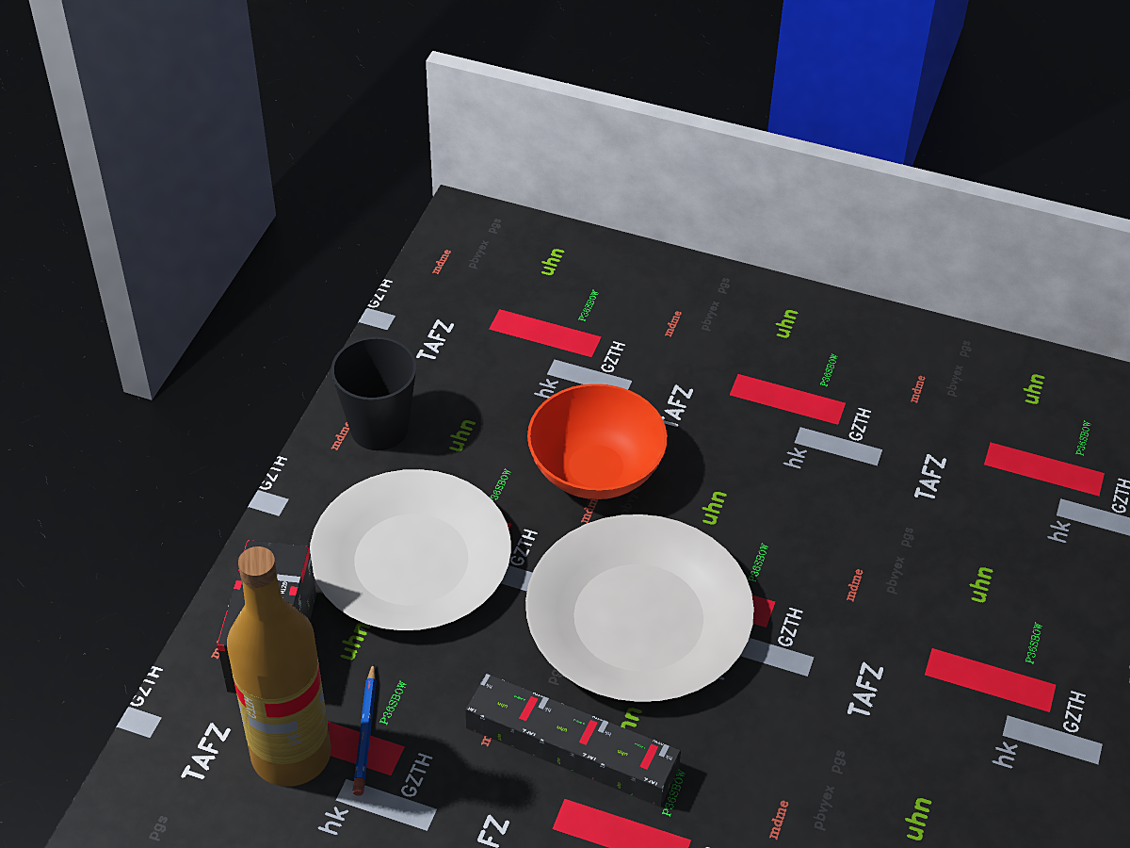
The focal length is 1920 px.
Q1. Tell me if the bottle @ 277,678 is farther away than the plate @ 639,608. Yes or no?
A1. no

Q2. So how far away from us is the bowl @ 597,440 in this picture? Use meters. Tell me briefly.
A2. The camera is 2.07 m from the bowl @ 597,440.

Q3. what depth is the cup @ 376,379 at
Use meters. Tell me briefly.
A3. 2.07 m from the camera.

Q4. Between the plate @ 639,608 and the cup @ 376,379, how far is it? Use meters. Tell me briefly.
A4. Just about 0.39 m.

